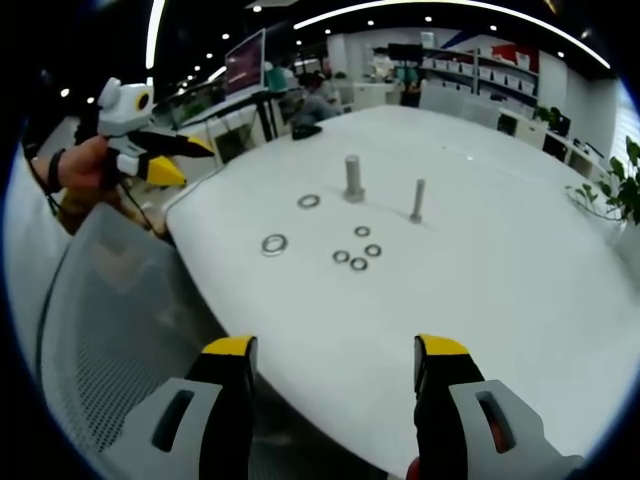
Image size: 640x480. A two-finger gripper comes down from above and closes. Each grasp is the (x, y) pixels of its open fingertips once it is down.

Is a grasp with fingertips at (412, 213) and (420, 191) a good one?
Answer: Yes

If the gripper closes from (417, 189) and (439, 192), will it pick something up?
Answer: No

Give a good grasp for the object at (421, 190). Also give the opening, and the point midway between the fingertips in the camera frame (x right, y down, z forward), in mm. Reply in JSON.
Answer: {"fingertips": [[405, 200], [430, 203]], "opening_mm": 33, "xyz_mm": [115, -54, 247]}

